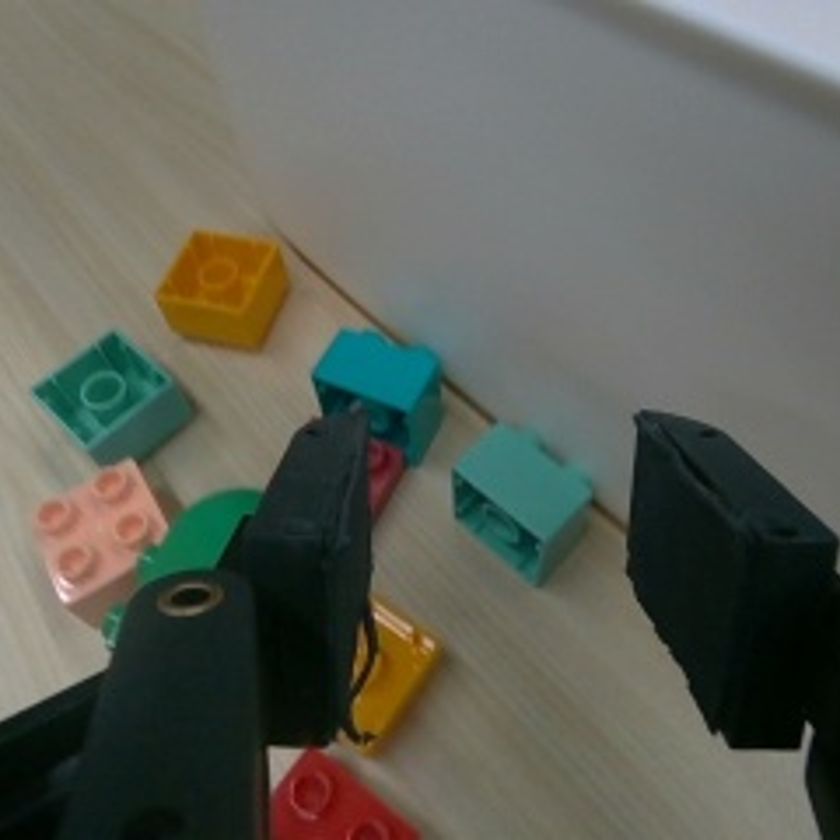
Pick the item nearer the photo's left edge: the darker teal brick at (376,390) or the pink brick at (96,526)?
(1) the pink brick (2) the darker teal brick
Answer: 1
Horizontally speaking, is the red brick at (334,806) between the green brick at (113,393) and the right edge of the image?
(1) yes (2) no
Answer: 1
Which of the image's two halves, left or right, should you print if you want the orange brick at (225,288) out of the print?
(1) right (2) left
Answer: 1
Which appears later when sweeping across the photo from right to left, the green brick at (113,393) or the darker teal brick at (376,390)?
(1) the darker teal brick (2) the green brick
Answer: 2
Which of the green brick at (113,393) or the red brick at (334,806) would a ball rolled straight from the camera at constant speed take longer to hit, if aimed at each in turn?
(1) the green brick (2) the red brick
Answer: 1
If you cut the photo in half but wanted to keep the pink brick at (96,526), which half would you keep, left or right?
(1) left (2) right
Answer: 1
